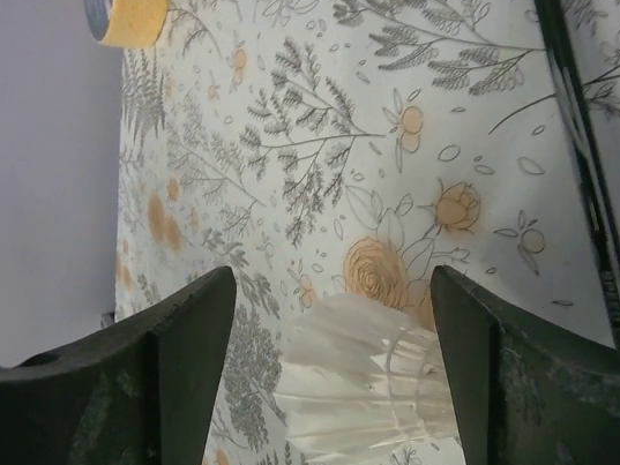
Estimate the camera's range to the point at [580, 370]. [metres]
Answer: 0.061 metres.
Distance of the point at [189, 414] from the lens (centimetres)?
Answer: 10.8 centimetres.
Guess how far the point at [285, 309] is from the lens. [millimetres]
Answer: 261 millimetres.
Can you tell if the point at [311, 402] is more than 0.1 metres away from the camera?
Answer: Yep.
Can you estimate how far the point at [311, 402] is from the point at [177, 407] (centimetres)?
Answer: 11.0 centimetres.
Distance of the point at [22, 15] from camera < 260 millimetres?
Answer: Nope.
